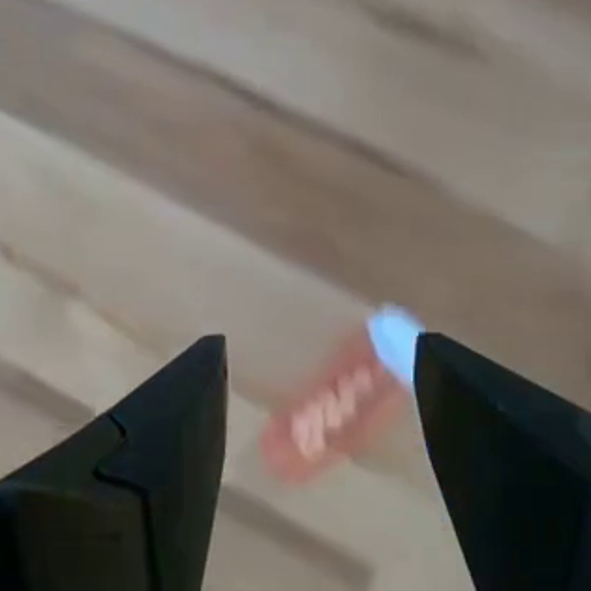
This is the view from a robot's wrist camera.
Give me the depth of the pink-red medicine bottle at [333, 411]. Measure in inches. Depth: 8.3 in.
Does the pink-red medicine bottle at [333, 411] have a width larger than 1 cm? Yes.
